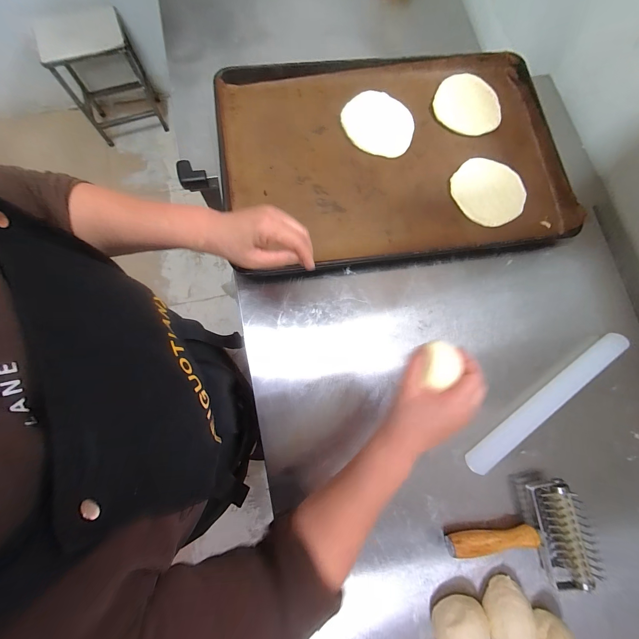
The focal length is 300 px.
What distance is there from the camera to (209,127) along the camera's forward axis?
1.651 metres

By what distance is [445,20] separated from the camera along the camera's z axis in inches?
30.88

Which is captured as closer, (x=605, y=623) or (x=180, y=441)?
(x=180, y=441)

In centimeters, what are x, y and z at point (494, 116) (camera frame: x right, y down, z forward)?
(33.4, -38.6, 56.7)

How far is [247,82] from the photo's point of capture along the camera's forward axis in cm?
55.5

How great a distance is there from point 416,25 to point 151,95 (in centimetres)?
140.6

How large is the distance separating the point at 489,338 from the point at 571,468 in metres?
0.221

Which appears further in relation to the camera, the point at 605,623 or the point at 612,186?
the point at 612,186

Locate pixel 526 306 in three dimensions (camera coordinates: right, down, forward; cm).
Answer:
(35.2, -2.2, 50.5)

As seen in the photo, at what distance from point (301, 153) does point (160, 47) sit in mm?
1426

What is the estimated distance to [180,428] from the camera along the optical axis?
248 mm

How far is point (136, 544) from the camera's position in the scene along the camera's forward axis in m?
0.178

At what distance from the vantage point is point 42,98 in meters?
1.439

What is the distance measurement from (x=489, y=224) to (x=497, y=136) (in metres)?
0.191

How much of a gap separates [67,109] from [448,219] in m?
1.998

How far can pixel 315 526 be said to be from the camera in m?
0.295

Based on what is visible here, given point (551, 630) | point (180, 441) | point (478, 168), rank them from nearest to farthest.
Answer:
point (180, 441)
point (551, 630)
point (478, 168)

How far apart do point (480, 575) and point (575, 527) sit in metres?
0.141

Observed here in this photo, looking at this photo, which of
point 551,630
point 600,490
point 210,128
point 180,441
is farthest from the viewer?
point 210,128

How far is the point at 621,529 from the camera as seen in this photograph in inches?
16.78

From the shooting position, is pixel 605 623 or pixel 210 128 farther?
pixel 210 128

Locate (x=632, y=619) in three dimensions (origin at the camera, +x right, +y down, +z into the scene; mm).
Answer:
(427, 408, 404)

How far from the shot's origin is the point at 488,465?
0.424 meters
